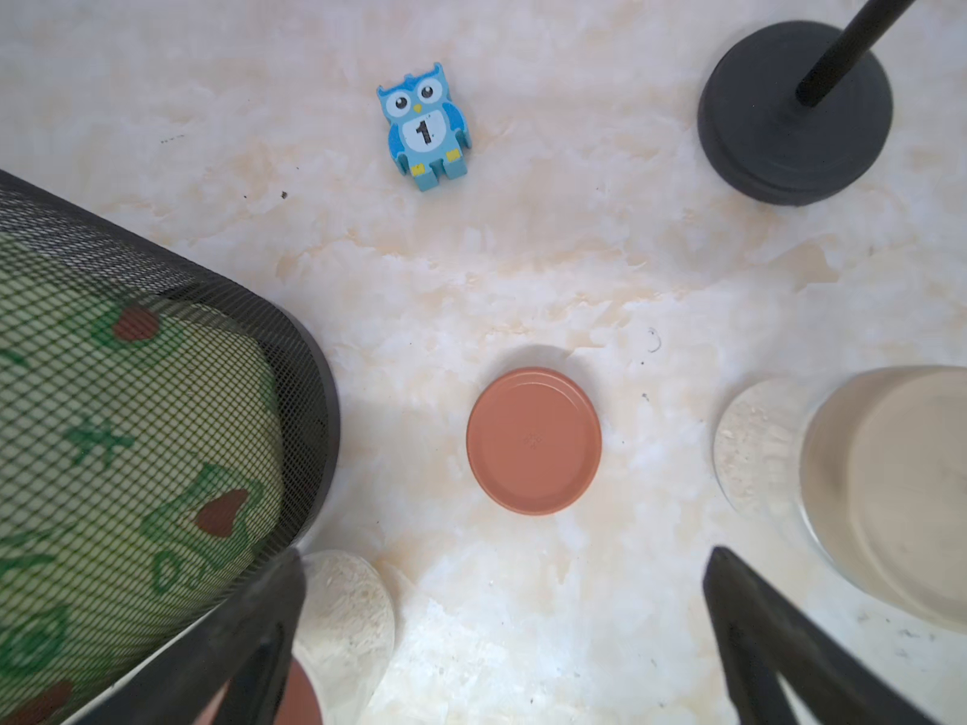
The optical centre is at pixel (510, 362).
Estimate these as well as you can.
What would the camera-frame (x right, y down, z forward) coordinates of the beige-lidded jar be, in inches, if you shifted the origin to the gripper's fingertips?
(5.8, -0.2, 1.5)
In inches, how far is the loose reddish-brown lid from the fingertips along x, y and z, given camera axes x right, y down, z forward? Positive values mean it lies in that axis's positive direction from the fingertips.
(0.7, 0.0, 5.7)
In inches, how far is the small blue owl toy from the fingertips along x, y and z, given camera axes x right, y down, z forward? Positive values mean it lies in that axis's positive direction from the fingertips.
(-1.9, -7.2, 6.7)
